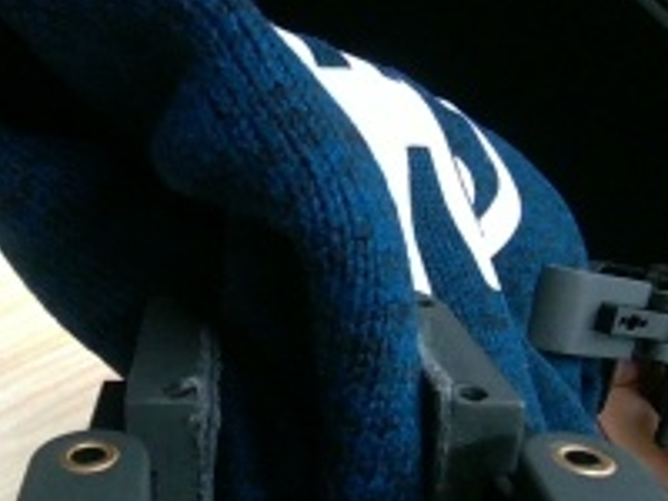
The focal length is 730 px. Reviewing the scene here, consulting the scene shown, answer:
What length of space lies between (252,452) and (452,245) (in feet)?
0.246

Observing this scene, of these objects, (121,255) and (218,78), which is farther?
(121,255)

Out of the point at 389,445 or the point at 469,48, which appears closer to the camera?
the point at 389,445

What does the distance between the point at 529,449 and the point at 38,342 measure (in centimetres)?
30.3

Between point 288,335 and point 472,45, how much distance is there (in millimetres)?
1260

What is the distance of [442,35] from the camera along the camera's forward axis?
4.254 ft

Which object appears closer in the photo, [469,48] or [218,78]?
[218,78]

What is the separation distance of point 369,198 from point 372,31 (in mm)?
1318

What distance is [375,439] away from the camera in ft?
0.258

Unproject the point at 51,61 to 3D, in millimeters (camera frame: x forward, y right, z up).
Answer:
(91, -37, 25)

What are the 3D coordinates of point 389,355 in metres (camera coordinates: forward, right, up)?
(0.079, 0.006, -0.011)

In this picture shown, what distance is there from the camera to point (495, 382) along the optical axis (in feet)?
0.263

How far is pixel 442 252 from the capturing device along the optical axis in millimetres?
150

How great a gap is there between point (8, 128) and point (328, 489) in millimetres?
68

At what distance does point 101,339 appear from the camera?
0.374ft

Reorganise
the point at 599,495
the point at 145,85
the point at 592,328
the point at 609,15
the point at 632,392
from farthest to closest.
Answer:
the point at 609,15 > the point at 632,392 > the point at 592,328 > the point at 145,85 > the point at 599,495

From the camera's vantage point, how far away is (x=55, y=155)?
101 mm

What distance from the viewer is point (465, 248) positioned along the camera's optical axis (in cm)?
15.3

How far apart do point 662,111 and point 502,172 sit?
105.2cm

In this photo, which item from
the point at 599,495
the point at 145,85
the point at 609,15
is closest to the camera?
the point at 599,495

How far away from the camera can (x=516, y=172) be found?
0.739 ft

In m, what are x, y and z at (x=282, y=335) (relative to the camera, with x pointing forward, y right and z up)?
(0.090, -0.007, -0.011)

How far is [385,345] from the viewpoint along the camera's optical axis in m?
0.079
